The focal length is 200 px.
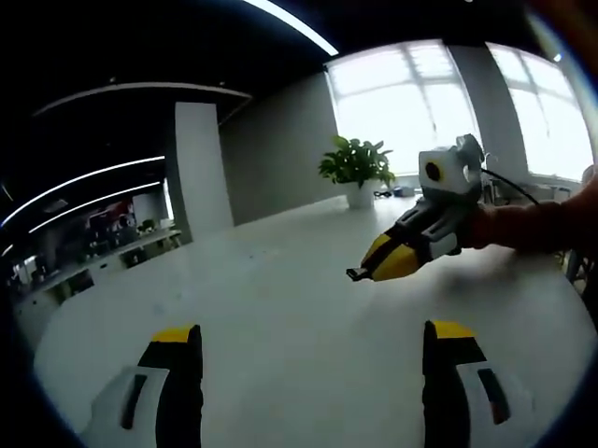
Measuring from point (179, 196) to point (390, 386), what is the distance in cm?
280.4

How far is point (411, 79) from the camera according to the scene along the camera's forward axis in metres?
1.584

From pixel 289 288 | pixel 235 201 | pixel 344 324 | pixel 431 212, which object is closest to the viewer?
pixel 344 324

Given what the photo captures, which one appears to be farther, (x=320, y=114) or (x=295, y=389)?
(x=320, y=114)

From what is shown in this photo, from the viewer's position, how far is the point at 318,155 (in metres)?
2.473

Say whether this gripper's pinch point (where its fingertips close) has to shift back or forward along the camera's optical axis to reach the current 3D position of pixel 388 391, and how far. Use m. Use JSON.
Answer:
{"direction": "back", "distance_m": 0.024}

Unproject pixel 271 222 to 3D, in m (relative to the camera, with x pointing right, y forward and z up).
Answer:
(-0.182, 0.965, 0.064)

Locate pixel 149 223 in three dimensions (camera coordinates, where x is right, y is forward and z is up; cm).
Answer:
(-381.0, 360.9, 28.8)

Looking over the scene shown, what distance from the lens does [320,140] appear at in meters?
2.393

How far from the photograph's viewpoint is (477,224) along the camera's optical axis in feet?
0.532

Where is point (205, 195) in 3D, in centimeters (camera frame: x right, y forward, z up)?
(-140.2, 239.6, 54.3)

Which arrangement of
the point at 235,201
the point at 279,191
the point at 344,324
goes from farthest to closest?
the point at 235,201
the point at 279,191
the point at 344,324

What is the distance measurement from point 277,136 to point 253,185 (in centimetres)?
93.8

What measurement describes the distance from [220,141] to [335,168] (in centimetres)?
338.0

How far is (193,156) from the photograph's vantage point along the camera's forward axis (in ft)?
7.150

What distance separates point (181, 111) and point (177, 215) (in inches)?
58.42

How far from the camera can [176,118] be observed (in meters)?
1.849

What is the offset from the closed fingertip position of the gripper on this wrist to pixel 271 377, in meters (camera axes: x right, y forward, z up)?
(-0.029, 0.009, -0.069)

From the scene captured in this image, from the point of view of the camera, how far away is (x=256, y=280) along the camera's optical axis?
0.334 meters

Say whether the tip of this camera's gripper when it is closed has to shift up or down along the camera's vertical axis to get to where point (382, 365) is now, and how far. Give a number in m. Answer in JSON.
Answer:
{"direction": "down", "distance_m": 0.054}

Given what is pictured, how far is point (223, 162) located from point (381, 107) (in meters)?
2.955

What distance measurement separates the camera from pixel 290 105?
242.1 centimetres

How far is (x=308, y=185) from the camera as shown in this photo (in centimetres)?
267.6

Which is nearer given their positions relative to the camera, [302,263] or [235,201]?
[302,263]

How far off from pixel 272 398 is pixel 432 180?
0.873ft

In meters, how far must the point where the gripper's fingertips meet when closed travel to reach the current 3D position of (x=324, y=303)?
0.117
